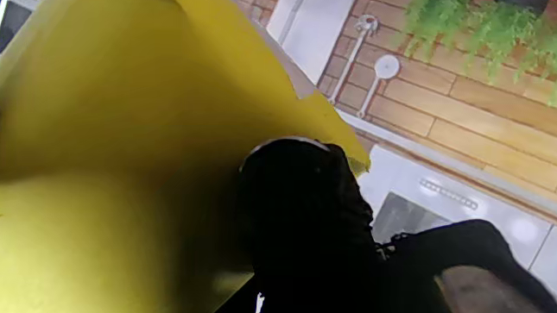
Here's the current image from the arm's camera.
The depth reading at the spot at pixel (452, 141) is 54.8 centimetres.
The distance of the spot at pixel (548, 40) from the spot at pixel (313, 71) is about 27.8 centimetres.
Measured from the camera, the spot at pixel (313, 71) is 64.0 centimetres away.
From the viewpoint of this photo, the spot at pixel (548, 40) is 52.1 centimetres away.
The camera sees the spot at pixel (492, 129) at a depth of 53.1 centimetres.
